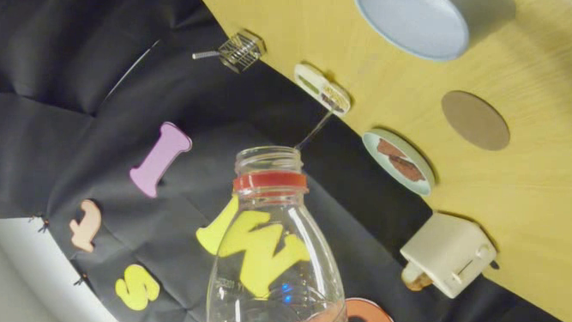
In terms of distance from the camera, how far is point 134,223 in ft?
3.173

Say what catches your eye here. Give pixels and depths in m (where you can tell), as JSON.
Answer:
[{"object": "wire utensil", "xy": [240, 50]}, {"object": "light blue cup", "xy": [430, 4]}, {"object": "round brown coaster", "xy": [476, 119], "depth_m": 0.261}, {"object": "white boxy appliance", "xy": [447, 254], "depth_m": 0.463}, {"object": "clear plastic bottle", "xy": [277, 294]}]

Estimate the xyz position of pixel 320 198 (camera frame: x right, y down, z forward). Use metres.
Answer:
(0.100, 0.123, 0.807)

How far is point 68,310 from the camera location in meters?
1.080

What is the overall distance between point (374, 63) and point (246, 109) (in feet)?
1.890

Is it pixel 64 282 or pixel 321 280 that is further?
pixel 64 282

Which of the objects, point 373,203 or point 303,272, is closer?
point 303,272

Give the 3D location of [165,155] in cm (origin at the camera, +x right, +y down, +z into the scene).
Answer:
(-42.3, -3.9, 93.7)

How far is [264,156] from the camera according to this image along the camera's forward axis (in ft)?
0.353

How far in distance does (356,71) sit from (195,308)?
1046 millimetres

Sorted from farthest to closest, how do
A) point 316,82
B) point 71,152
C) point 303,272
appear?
point 71,152 > point 316,82 > point 303,272

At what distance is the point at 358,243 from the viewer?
77.6 centimetres

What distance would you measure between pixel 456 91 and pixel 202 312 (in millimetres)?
1105

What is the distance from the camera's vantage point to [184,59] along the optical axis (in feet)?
3.071

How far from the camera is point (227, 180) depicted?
882 mm

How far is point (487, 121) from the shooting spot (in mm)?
244

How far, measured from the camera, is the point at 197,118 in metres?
0.914

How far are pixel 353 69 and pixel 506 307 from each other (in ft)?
3.319
